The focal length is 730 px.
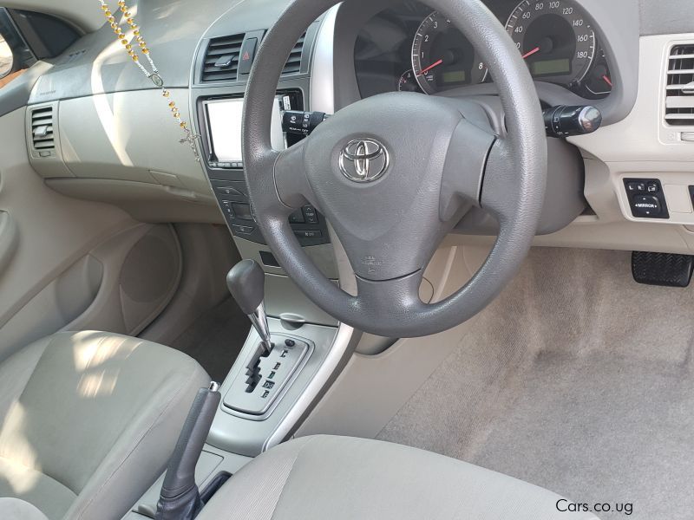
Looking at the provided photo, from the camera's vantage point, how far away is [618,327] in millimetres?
1830

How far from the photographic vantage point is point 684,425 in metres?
1.61

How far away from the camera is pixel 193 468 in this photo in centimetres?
111

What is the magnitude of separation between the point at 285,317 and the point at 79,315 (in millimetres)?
888

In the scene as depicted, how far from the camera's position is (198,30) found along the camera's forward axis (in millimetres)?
1671

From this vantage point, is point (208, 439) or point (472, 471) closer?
point (472, 471)

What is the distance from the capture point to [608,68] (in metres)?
1.12

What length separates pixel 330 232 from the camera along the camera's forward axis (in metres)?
1.42

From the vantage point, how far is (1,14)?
207 cm

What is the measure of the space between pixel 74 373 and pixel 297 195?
2.14 feet

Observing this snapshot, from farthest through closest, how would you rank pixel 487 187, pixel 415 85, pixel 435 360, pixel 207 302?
pixel 207 302
pixel 435 360
pixel 415 85
pixel 487 187

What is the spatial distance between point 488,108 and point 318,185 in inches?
11.9

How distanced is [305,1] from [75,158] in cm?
116

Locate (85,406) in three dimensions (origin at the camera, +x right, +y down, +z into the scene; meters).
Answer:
(-0.49, 0.27, 1.36)

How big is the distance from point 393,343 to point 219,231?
991 mm

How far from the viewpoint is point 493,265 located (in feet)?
3.06

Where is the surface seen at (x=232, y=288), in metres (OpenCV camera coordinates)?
(-0.21, 0.05, 1.32)

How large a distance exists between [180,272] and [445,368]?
1043 millimetres

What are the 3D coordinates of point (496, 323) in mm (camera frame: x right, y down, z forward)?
(392, 167, 1907)

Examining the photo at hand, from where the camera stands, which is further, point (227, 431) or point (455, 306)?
point (227, 431)

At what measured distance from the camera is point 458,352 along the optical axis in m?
1.85

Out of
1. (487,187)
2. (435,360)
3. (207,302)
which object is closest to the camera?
(487,187)

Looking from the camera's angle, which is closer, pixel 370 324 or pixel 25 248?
pixel 370 324
